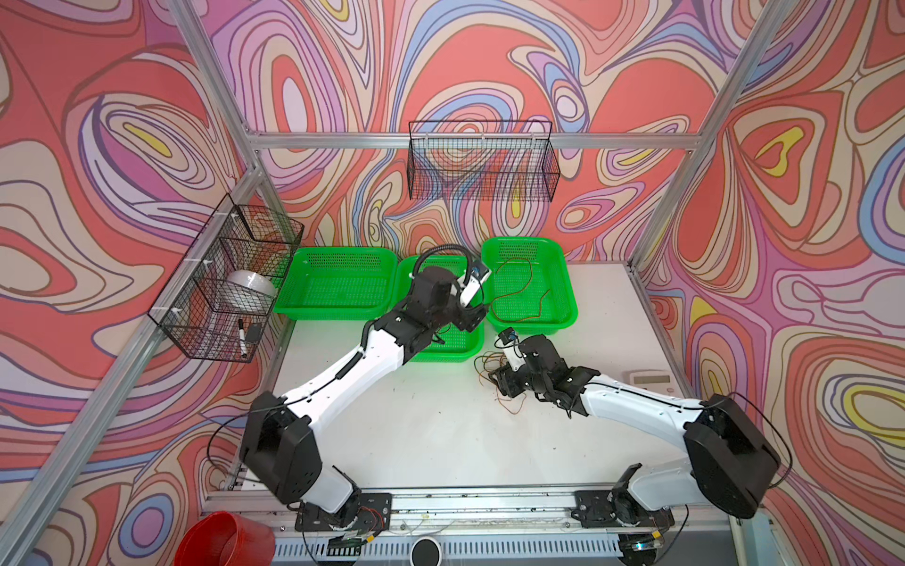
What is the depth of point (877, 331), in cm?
55.1
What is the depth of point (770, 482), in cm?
44.0
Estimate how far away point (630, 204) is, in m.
1.12
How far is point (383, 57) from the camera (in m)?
0.81
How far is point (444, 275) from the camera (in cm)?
60.6
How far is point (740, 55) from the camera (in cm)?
79.5
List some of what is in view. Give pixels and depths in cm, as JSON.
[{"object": "red bucket", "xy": [235, 536], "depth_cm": 59.4}]
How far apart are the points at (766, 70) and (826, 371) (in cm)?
65.0
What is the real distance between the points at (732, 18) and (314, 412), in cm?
113.4
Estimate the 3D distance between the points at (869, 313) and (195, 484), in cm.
129.1
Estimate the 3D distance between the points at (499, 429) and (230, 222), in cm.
81.8
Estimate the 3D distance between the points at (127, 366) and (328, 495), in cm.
38.5
